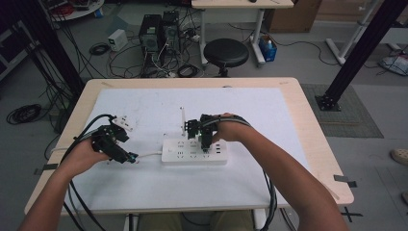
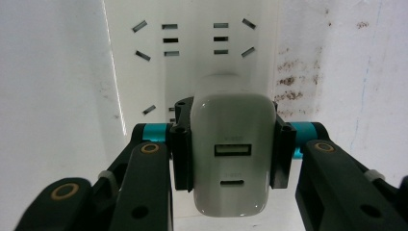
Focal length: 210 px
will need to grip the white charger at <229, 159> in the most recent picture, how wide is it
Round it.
0.03 meters

